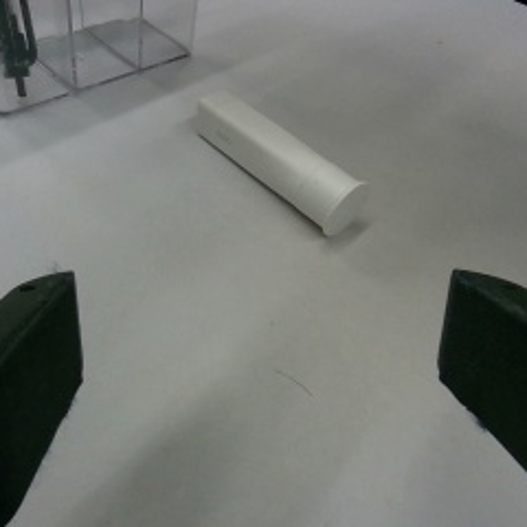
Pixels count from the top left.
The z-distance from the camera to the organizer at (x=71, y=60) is 0.233 metres.
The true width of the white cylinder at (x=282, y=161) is 0.025 metres.
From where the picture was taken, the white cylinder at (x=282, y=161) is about 0.204 metres away.
